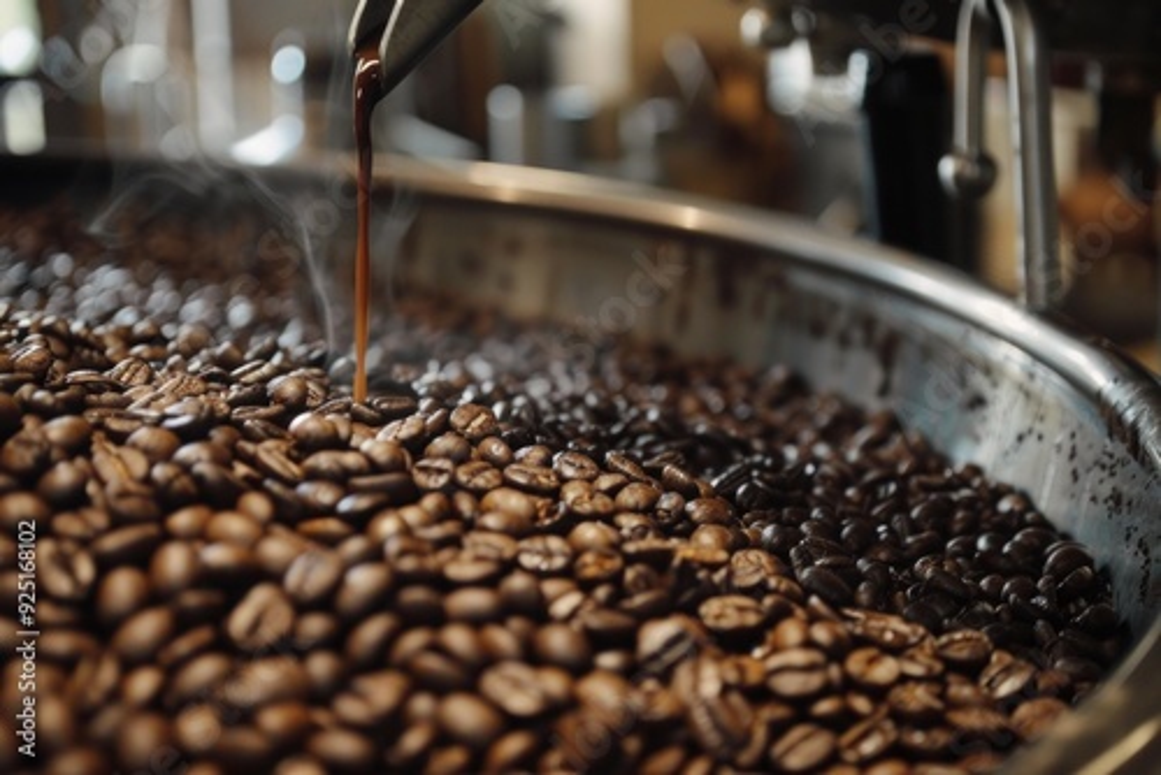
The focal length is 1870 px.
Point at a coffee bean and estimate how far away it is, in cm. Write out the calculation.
Location: (521, 690)
Endpoints: (481, 678), (565, 701)
Span in the image = sqrt((565 - 481)**2 + (701 - 678)**2) = 87 px
Physical span ~ 1.1 cm
Depth = focal length * physical span / span in the image = 1870 * 1.1 / 87 = 23.6 cm
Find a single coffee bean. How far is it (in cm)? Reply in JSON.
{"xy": [732, 616], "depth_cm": 26.0}
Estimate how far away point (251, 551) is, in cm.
25.1
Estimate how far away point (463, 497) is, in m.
0.272
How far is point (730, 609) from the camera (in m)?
0.262
